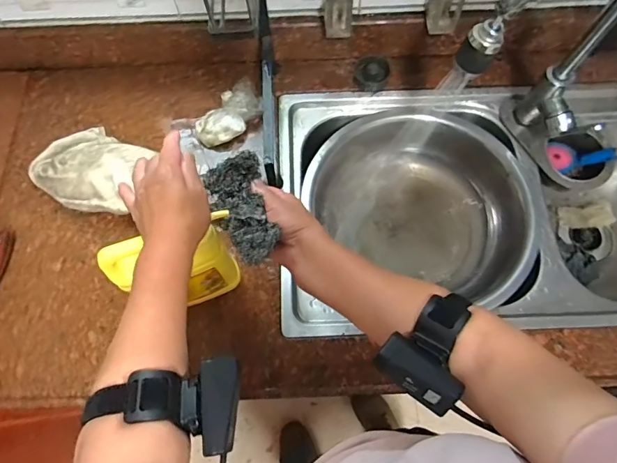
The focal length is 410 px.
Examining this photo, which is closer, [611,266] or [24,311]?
[24,311]

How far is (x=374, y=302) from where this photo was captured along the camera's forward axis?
15.21 inches

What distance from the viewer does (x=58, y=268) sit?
0.62 m

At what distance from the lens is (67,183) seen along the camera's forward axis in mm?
624

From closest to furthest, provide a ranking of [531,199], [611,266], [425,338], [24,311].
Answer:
[425,338] → [24,311] → [531,199] → [611,266]

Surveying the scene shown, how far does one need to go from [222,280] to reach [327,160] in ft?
0.93

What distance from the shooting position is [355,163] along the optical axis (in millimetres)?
774

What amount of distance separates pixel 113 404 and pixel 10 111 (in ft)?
2.25

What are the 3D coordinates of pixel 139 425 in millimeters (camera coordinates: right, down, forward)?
(-116, 134, 281)

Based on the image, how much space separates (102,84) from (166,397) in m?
0.66

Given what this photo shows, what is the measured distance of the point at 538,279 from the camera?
63.0 centimetres

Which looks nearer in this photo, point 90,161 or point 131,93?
point 90,161

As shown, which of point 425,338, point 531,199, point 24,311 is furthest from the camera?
point 531,199

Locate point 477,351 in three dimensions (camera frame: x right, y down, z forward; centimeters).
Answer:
(13.5, 9.6, 32.4)

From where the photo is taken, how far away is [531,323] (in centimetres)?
59.7

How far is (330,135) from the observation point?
0.74 meters

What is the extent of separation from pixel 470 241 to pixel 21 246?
0.74 metres

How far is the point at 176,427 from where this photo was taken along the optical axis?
0.985 feet

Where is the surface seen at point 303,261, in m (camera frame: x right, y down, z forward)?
(-0.005, 0.031, 0.430)

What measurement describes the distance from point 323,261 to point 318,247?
16 millimetres

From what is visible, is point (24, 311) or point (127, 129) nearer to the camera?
point (24, 311)

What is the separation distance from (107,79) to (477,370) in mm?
774

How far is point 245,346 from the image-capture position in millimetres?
589
